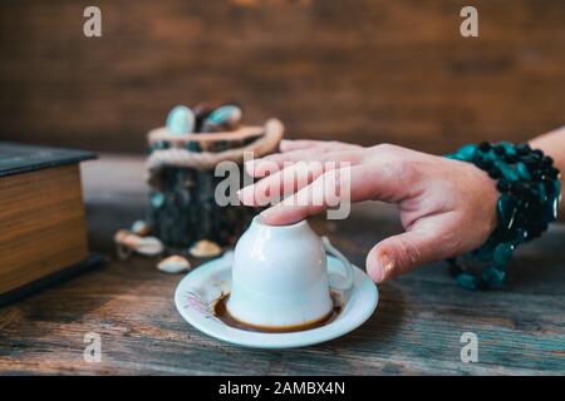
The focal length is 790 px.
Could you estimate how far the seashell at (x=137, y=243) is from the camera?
Somewhere near 57.8 cm.

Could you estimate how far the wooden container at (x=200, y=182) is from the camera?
Somewhere near 60.0 cm.

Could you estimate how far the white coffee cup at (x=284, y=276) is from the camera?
Somewhere near 44.5 cm.

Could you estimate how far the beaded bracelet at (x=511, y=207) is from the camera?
Somewhere near 50.0 cm.

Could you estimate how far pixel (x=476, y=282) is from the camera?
Somewhere near 51.0 cm.

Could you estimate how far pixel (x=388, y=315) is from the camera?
Somewhere near 47.7 cm.

